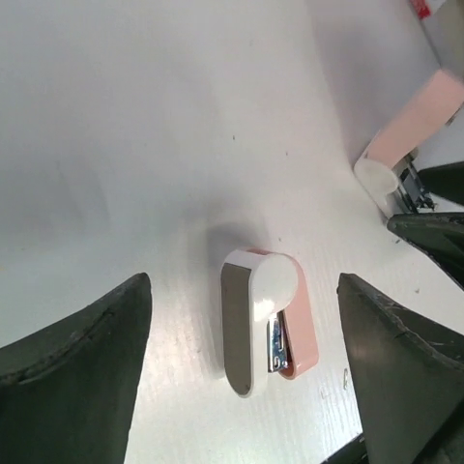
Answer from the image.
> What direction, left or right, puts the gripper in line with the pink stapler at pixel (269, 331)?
right
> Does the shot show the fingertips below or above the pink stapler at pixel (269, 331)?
above
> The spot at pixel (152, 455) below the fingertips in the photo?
yes
